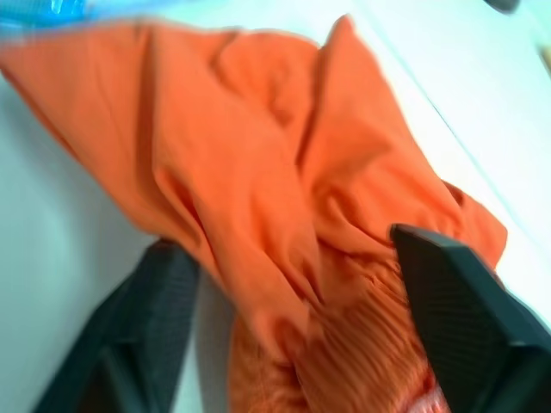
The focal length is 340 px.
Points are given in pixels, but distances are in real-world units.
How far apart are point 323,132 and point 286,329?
82 mm

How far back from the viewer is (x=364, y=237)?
4.69 inches

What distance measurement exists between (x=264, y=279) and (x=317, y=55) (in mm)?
125

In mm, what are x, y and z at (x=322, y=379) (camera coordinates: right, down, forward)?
(14, 48, 94)

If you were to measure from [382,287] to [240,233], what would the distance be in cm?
5.2

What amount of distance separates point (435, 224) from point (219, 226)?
9.9cm

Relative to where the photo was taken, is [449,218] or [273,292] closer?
[273,292]

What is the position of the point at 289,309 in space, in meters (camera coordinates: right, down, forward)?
(0.005, 0.028, 0.093)

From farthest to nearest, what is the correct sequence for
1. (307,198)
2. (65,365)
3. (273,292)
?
(307,198) → (273,292) → (65,365)

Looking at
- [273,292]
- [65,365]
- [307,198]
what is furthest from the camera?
[307,198]

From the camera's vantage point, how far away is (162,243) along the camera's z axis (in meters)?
0.08

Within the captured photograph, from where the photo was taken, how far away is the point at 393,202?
0.14 m

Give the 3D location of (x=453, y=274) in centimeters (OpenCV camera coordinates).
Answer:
(3.9, 1.5, 7.3)

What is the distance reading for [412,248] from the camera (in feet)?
0.29

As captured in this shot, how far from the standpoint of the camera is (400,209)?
13.5cm

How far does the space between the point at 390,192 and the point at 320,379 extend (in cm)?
7.7

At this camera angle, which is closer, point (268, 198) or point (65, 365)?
point (65, 365)

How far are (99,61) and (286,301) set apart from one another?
8.5cm

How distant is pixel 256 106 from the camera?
131mm

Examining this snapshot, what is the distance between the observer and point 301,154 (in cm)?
13.2

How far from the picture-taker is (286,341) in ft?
0.30

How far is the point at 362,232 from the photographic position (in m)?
0.12

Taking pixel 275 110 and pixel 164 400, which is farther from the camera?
pixel 275 110
